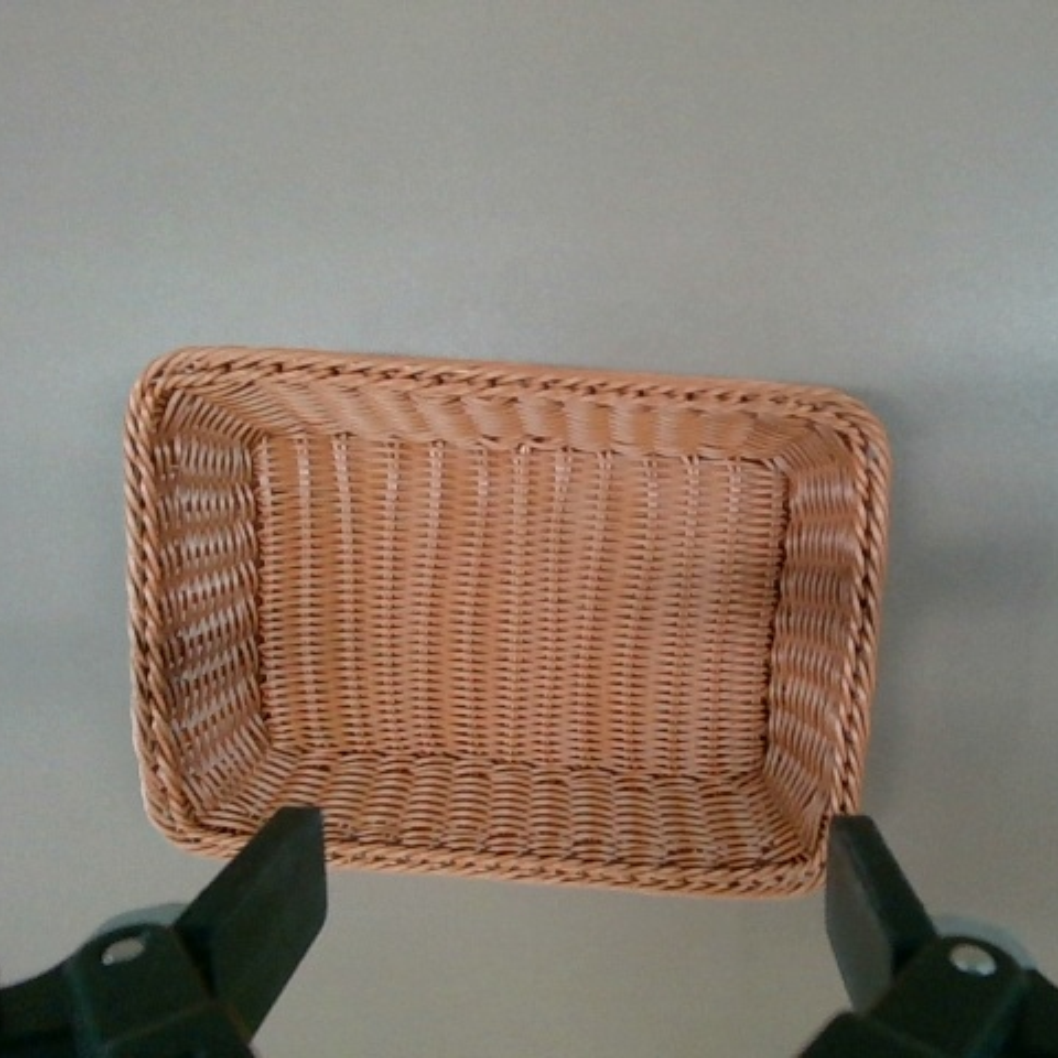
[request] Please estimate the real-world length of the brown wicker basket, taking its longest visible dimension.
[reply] 344 millimetres
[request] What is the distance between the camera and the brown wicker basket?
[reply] 451 millimetres
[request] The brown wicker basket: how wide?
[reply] 242 millimetres
